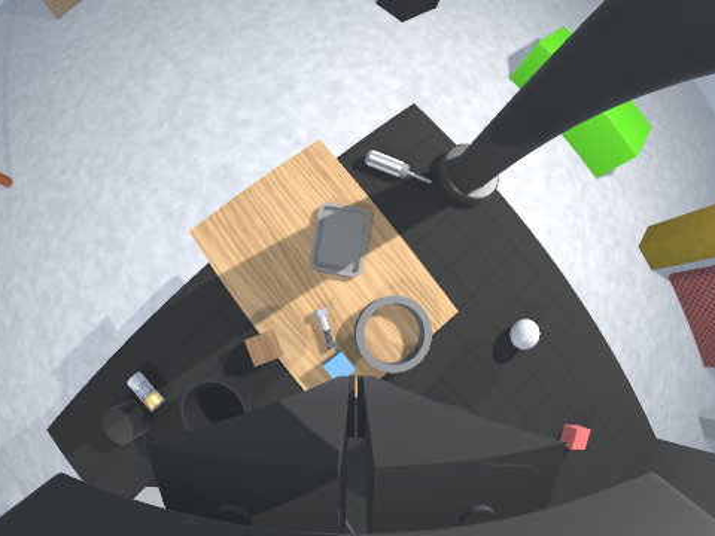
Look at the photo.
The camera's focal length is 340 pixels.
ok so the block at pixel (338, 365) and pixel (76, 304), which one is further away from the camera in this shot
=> pixel (76, 304)
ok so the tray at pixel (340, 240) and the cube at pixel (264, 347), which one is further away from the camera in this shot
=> the tray
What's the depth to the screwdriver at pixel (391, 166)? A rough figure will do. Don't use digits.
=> forty-four centimetres
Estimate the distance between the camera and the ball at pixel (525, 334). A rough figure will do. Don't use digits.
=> forty-one centimetres
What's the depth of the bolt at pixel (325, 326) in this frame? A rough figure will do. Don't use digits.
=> forty-one centimetres
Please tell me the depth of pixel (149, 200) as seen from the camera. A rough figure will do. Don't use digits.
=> one hundred twenty-four centimetres
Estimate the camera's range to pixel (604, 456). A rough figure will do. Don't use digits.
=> forty-four centimetres
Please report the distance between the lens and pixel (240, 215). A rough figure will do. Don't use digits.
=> forty-three centimetres
